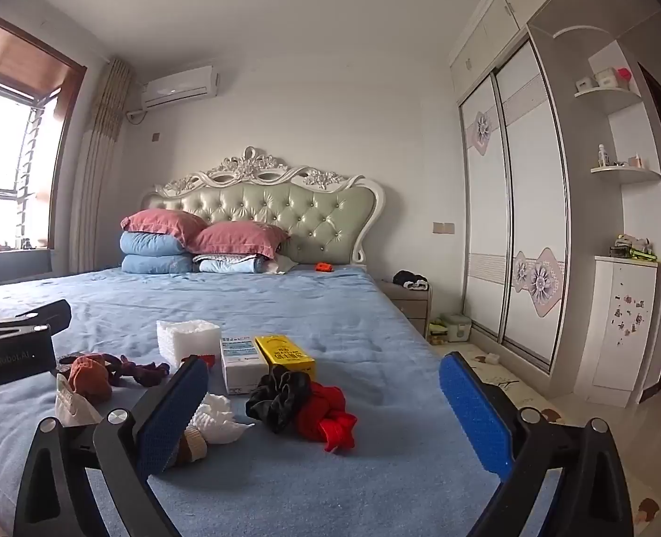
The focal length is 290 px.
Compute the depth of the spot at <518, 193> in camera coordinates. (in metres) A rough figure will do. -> 1.5
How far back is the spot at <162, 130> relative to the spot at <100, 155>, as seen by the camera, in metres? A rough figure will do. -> 0.4
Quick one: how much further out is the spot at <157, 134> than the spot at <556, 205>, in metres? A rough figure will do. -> 1.1
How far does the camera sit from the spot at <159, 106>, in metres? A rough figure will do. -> 2.2
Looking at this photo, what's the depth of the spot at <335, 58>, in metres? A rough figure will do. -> 2.2
